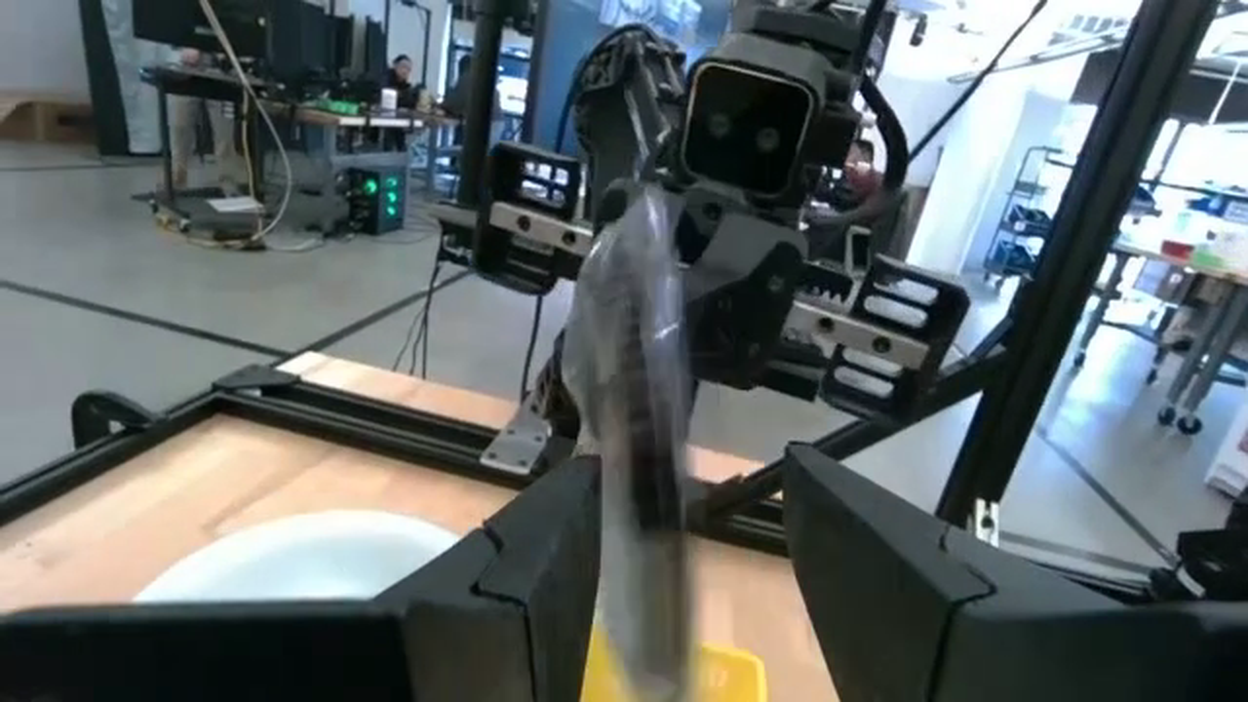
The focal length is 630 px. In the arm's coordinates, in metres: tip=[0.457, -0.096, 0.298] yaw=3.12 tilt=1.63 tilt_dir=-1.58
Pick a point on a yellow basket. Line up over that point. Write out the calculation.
Yellow basket: pixel (730, 673)
Where the gripper would land: (664, 556)
Offset right in the picture ≈ 0.103 m
Offset up in the picture ≈ 0.218 m (as if seen from straight overhead; perspective puts the point's pixel below the landing spot)
Picture right, in the arm's axes = (cos(yaw), sin(yaw)) = (cos(3.12), sin(3.12)) = (-1.000, 0.022)
Picture up, in the arm's axes = (-sin(yaw), cos(yaw)) = (-0.022, -1.000)
Move = offset right * picture right + offset up * picture up = 0.103 * (-1.000, 0.022) + 0.218 * (-0.022, -1.000) = (-0.108, -0.216) m
Target = tip + move = (0.457, -0.096) + (-0.108, -0.216) = (0.349, -0.312) m
Length of the move = sqrt((-0.108)^2 + (-0.216)^2) = 0.241 m
Lined up already (within 0.02 m)? 0.241 >= 0.02, so no
